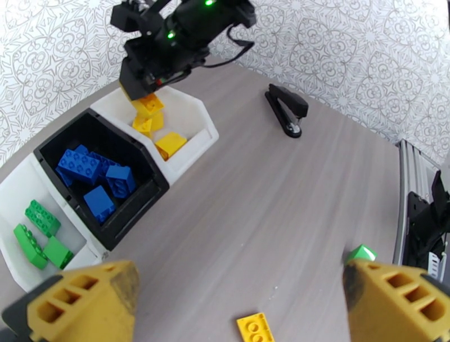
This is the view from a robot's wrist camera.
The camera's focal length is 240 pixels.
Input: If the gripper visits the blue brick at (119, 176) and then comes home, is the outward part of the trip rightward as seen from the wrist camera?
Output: No.
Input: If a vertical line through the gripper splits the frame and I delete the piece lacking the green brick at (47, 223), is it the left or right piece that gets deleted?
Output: Right.
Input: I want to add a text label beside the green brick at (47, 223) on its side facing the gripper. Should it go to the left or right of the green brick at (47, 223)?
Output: Right.
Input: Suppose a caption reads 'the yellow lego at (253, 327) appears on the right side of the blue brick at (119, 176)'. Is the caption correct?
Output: Yes.
